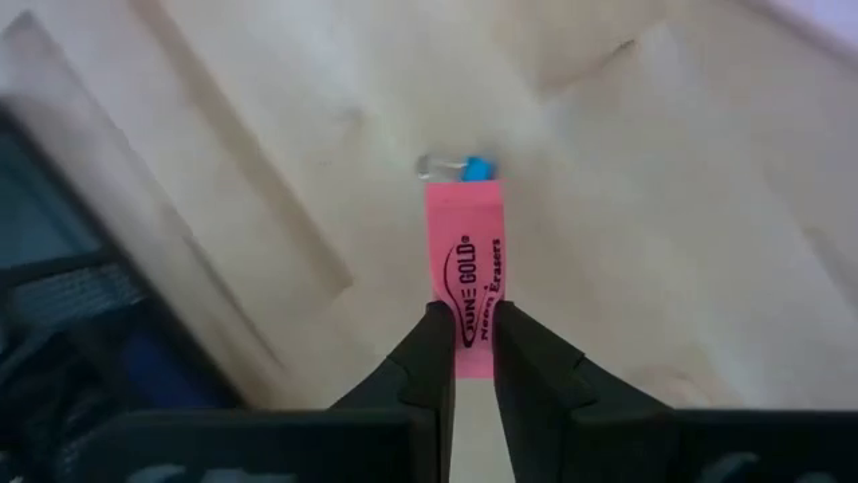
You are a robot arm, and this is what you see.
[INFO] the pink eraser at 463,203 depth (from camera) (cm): 11.2
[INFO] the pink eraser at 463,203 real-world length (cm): 5.0
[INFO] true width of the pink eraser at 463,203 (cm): 1.8
